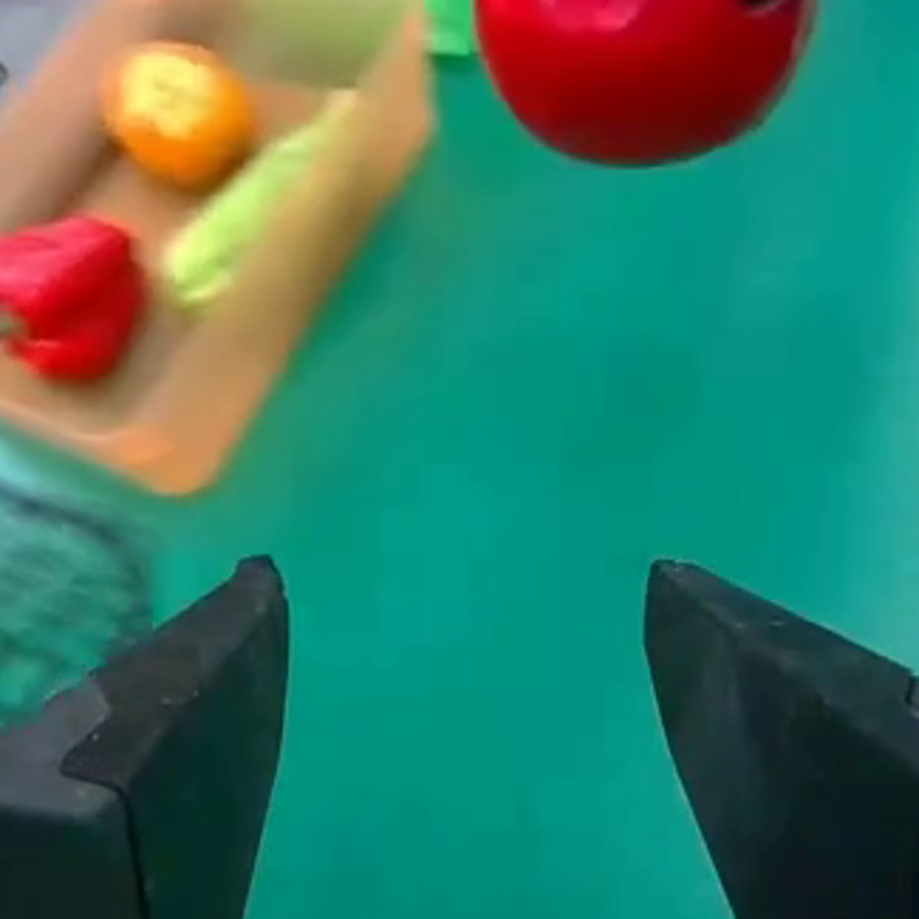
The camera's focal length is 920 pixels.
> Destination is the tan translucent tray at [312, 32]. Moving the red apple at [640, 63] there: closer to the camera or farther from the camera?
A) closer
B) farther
B
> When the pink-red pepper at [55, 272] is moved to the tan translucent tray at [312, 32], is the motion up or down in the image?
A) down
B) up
B
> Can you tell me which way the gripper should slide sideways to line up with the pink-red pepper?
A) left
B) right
A
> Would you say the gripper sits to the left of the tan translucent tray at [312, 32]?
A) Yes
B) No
B
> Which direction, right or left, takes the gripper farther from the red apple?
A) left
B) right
A
